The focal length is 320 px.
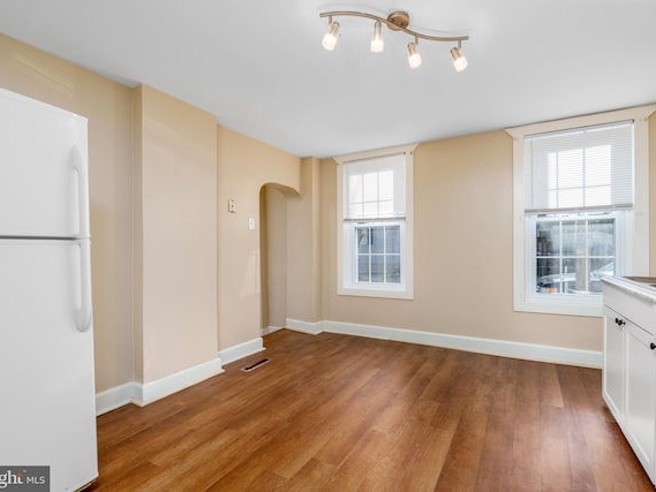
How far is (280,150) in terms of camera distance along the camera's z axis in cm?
419

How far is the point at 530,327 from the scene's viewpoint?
10.8 feet

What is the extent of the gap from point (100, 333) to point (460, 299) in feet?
11.5

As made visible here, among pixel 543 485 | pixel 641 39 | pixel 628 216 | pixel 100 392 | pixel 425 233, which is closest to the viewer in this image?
pixel 543 485

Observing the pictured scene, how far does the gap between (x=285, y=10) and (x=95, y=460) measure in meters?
2.56

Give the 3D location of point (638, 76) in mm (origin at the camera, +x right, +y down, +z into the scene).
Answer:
(2358, -1286, 2316)

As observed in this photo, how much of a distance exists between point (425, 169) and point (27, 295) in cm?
370

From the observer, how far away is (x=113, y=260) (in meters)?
2.52

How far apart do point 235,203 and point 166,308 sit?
133 cm

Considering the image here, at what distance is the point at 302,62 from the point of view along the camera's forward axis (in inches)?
87.7

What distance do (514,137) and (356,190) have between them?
1975mm

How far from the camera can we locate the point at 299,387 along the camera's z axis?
2763 millimetres

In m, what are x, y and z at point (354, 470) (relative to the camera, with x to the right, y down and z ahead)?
(0.15, 1.23, 1.73)

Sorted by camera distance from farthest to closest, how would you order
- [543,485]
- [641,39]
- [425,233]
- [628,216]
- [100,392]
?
[425,233] → [628,216] → [100,392] → [641,39] → [543,485]

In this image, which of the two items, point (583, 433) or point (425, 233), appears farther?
point (425, 233)

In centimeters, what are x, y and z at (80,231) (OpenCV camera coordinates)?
(-121, -7, 160)

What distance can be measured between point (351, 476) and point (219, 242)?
2457 mm

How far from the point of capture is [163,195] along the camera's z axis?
270cm

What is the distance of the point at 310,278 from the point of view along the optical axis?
14.8 feet

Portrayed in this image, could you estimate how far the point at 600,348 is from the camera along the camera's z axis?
9.82ft

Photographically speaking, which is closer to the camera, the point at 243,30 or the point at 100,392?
the point at 243,30

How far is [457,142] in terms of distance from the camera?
145 inches

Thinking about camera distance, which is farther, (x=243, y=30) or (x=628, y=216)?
(x=628, y=216)
